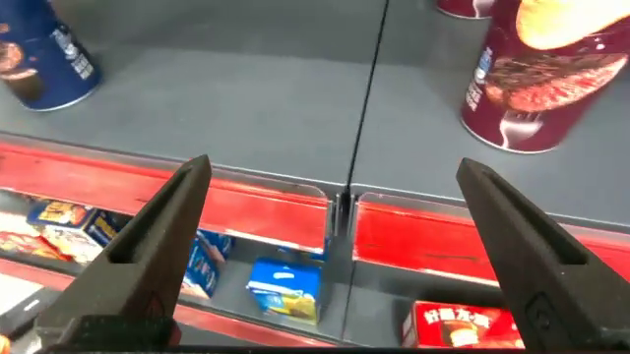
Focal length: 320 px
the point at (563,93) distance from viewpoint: 164 mm
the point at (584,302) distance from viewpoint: 67 mm
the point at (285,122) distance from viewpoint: 233 mm
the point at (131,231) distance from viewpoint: 82 mm
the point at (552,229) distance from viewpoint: 85 mm
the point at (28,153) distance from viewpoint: 238 mm
